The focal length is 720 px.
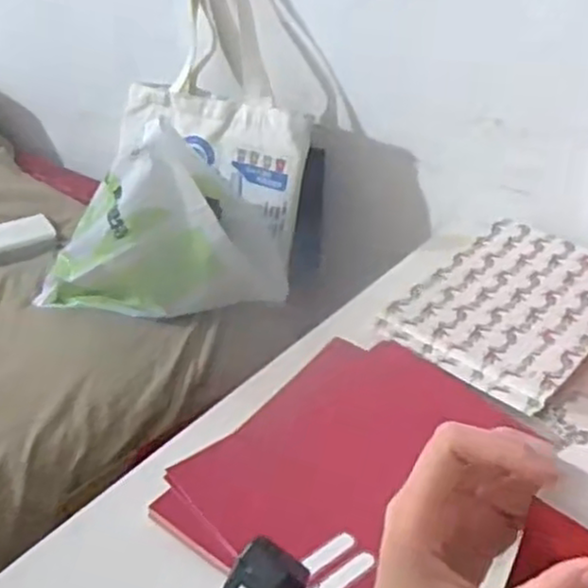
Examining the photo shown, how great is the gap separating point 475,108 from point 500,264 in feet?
0.748

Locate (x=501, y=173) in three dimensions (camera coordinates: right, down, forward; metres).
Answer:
(0.257, -0.153, 0.924)

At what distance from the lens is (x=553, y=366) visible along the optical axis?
0.678m

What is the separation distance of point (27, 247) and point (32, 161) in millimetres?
497

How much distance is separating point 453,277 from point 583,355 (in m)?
0.157

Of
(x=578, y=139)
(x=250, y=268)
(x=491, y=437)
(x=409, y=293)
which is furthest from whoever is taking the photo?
(x=250, y=268)

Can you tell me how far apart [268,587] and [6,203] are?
101.3 cm

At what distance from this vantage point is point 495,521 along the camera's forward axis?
0.299 metres

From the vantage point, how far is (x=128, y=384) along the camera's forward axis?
0.832 m

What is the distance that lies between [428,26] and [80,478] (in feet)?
2.242

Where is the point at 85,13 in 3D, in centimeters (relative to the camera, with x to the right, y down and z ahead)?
(-47.4, -63.7, 156.0)

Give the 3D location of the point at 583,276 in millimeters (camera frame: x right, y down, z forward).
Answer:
(307, -21, 804)

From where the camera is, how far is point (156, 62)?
1709 mm

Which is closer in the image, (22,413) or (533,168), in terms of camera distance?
(22,413)

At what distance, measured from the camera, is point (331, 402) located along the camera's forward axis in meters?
0.632

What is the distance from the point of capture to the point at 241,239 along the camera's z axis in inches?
39.38

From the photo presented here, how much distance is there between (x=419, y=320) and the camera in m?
0.721

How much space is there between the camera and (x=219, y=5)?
1072mm

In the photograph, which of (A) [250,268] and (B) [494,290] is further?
(A) [250,268]

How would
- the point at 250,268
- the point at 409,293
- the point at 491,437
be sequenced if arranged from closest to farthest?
the point at 491,437 < the point at 409,293 < the point at 250,268

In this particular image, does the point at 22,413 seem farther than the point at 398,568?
Yes

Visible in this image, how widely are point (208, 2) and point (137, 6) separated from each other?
730 mm

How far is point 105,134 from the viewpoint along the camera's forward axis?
167.2 cm
